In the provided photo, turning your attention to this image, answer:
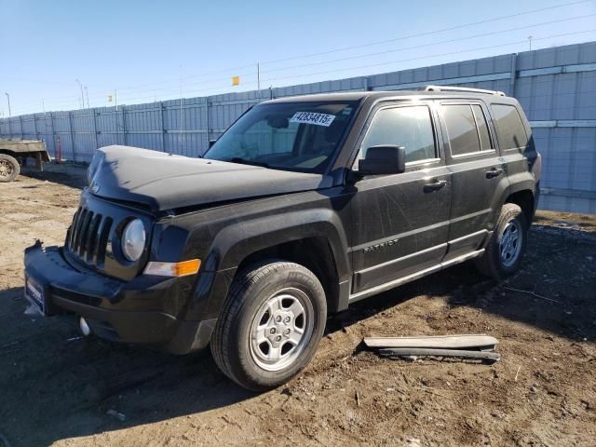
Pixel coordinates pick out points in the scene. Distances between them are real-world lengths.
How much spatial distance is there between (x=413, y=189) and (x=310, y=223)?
1.15 m

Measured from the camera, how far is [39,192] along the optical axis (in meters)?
13.4

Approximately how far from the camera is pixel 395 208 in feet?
12.6

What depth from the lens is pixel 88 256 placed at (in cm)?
317

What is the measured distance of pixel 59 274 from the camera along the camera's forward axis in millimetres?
3105

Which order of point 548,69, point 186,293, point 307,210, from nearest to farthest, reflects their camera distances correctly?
1. point 186,293
2. point 307,210
3. point 548,69

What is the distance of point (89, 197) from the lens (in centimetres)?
343

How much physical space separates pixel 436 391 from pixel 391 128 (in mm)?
1989

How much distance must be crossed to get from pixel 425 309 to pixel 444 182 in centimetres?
123

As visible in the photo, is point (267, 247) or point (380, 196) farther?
point (380, 196)

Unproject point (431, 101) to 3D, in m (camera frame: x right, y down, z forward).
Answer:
(1.18, -1.07, 4.36)

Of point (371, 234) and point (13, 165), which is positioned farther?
point (13, 165)

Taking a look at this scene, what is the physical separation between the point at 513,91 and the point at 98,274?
8319 mm

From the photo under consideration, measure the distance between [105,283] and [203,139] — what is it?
14.4m

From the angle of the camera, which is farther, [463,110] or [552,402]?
[463,110]

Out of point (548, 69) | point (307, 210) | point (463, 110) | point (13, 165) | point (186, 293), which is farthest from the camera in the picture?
point (13, 165)

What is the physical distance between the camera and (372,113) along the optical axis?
3797mm

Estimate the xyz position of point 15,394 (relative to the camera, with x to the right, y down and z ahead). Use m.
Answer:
(-1.84, 1.11, 3.22)

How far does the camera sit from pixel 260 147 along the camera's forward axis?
13.6 ft

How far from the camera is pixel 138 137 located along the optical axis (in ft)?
67.8

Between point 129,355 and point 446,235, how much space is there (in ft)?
9.20

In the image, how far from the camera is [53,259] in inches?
134

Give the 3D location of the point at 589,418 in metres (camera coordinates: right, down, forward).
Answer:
(1.72, 1.15, 2.92)
